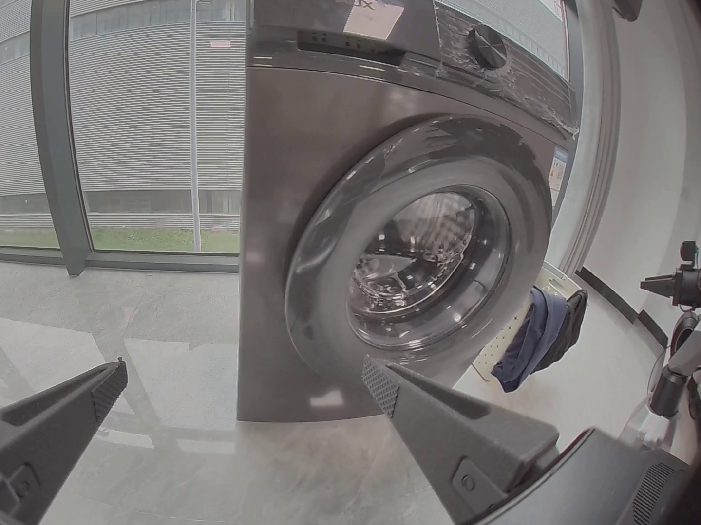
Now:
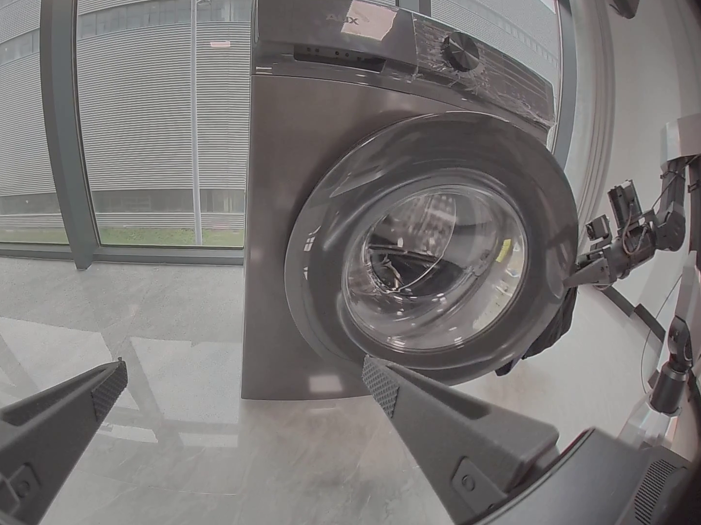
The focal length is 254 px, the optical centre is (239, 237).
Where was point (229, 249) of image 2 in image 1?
[225, 255]
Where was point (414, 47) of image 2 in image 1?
[437, 39]
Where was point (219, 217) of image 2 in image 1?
[219, 218]
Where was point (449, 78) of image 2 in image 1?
[474, 77]
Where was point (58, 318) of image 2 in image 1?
[49, 327]
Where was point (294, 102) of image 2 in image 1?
[298, 99]
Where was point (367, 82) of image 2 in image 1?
[383, 77]
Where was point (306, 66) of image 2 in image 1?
[312, 57]
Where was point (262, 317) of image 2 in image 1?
[259, 341]
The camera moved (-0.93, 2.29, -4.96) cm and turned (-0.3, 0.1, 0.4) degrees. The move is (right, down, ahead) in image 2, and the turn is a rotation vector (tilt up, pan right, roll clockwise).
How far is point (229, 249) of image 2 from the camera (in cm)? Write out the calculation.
In image 1: (225, 255)
Lens distortion: small
Without the rotation = (225, 255) rotated by (0.3, -0.1, -0.4) degrees = (225, 254)
Shift in y = 254 - 249 = 5 px, too small to triangulate
Depth ≈ 124.4 cm
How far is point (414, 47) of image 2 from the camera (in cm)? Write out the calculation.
In image 1: (437, 39)
Lens distortion: too large to triangulate
Depth ≈ 24.0 cm
